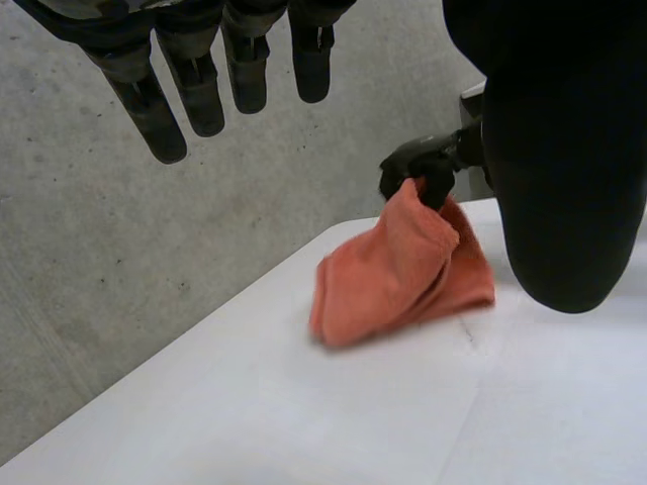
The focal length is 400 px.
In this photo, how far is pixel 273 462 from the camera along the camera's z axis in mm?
345

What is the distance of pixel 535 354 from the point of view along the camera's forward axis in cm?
35.1

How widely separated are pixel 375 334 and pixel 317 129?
677 millimetres

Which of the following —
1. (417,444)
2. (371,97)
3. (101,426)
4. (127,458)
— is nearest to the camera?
(417,444)

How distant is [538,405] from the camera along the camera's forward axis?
30.1 cm

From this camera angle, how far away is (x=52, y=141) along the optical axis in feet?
1.93

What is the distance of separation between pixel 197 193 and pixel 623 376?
0.69m

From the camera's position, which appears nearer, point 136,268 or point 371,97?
point 136,268

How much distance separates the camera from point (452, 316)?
1.477 feet

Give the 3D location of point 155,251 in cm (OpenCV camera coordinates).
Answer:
(-29.5, 0.9, 69.1)

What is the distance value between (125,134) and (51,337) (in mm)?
341

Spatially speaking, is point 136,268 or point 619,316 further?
point 136,268

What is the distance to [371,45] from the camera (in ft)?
3.95

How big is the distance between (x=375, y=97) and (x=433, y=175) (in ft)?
2.64

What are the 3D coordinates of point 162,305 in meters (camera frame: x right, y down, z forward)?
(-0.284, 0.105, 0.694)

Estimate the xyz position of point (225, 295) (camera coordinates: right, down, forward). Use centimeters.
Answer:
(-19.6, 9.9, 78.8)

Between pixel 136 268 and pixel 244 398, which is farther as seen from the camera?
pixel 136 268

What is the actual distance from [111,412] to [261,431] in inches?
10.98

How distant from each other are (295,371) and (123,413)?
25.2 centimetres

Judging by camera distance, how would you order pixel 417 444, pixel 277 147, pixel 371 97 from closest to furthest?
pixel 417 444 → pixel 277 147 → pixel 371 97

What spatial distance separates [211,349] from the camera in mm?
606

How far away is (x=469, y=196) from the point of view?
1.59 m

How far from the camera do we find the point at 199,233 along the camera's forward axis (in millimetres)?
756
